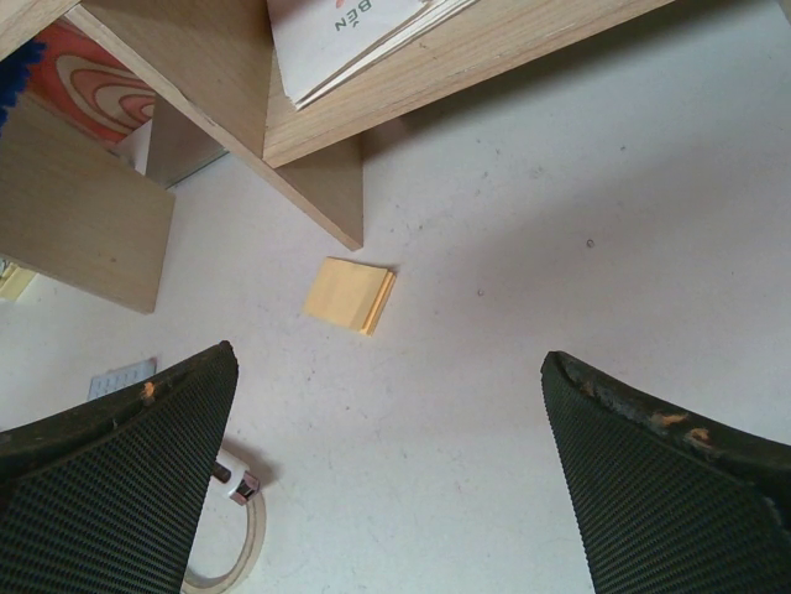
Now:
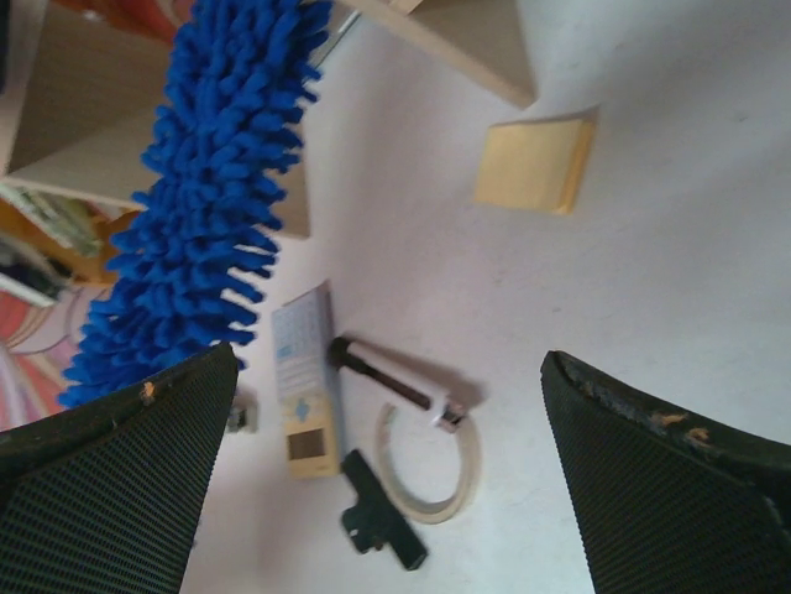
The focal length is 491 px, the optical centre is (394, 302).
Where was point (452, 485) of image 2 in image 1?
[233, 559]
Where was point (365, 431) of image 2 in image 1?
hidden
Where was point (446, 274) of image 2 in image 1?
[268, 366]
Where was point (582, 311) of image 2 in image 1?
[365, 411]
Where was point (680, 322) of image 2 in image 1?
[427, 426]
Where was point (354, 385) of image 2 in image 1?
hidden
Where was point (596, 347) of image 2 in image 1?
[370, 440]
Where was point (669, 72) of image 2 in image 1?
[445, 253]
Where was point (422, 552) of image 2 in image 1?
out of view
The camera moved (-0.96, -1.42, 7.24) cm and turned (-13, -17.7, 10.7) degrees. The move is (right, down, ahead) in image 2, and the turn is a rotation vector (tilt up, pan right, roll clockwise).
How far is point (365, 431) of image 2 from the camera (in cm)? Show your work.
Match in image 1: hidden, so can't triangulate
Depth by eye ≈ 39.5 cm
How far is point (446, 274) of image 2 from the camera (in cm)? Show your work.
Match in image 1: (268, 366)
Lens distortion: small
With the camera's turn undone = (268, 366) rotated by (13, 17.7, -10.7) degrees = (426, 261)
Parallax in x = 426 - 446 = -20 px
Pixels from centre = 426 - 394 = 32 px
Depth = (focal length · move right - pixels from centre · move ahead) / parallax = (491 · (-0.96) - 32 · 7.24) / (-20) = (-471.36 - 231.68) / (-20) = -703.04 / (-20) = 35.2 cm
